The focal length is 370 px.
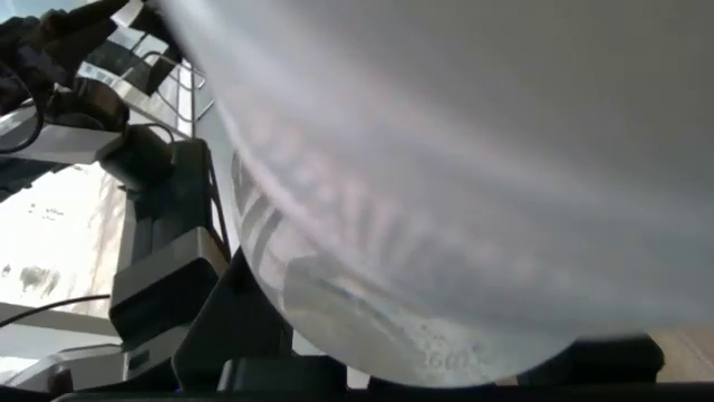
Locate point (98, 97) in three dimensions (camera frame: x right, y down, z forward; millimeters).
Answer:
(-337, -135, 471)

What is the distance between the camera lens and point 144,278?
0.44 meters

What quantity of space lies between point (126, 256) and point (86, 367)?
0.15 meters

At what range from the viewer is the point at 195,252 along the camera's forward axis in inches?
16.88

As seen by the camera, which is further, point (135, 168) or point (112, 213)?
point (112, 213)

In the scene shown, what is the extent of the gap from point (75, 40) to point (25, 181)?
201 mm

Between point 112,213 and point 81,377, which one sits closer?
point 81,377

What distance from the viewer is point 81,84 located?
1.496 ft

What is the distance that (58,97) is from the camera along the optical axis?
17.00 inches

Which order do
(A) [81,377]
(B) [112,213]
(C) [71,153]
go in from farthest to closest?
(B) [112,213] → (C) [71,153] → (A) [81,377]

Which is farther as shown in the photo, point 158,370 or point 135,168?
point 135,168

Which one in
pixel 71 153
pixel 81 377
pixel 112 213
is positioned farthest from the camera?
pixel 112 213

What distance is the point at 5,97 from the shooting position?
1.353ft

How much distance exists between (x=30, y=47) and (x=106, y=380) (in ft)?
1.22

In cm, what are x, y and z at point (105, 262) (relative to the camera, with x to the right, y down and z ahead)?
(-134.8, 34.3, 193.4)

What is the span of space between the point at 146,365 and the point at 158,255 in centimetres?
13.4

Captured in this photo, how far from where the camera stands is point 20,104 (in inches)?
16.60

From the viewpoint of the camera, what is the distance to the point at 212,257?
42.9 centimetres

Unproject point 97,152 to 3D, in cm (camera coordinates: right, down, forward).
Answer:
(-34.3, -6.3, 47.7)

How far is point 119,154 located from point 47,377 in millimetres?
277

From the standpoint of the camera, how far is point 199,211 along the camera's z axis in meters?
0.47

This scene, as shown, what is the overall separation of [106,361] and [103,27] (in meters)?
0.40

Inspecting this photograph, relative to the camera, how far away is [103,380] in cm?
36.3
